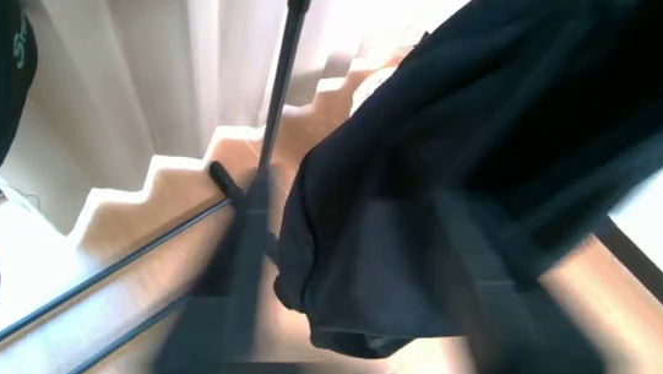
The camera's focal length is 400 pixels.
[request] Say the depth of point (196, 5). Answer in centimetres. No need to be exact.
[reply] 69
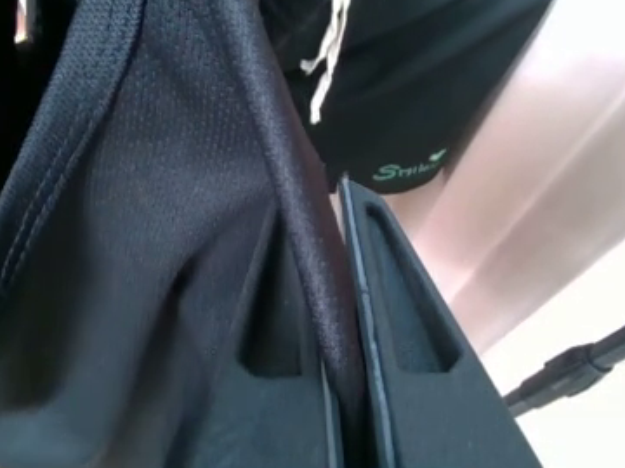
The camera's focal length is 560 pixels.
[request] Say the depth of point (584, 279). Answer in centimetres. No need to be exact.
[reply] 67
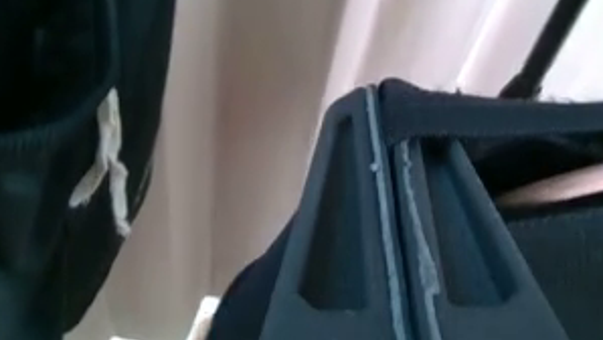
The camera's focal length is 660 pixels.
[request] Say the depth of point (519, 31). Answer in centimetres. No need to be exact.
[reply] 79
